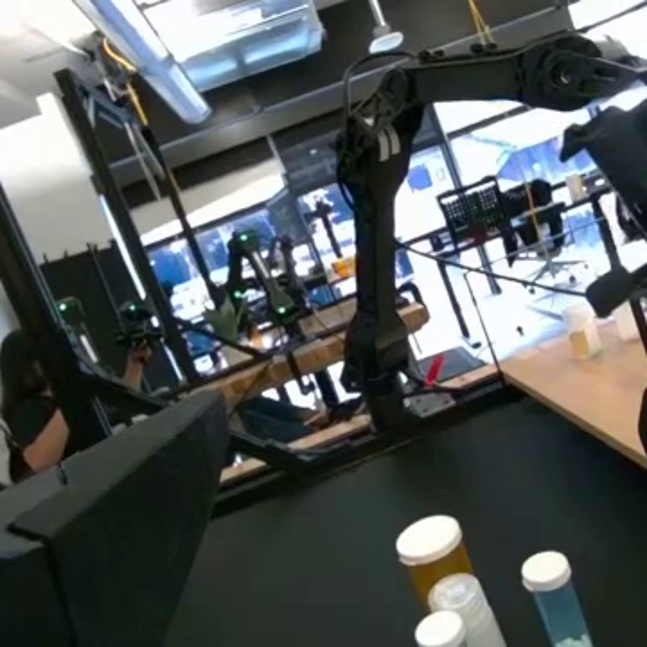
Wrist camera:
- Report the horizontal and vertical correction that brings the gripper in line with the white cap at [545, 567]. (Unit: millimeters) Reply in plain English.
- Shift it 75 millimetres right and 188 millimetres down.
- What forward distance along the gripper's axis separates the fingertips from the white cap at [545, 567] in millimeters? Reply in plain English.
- 163 millimetres forward.
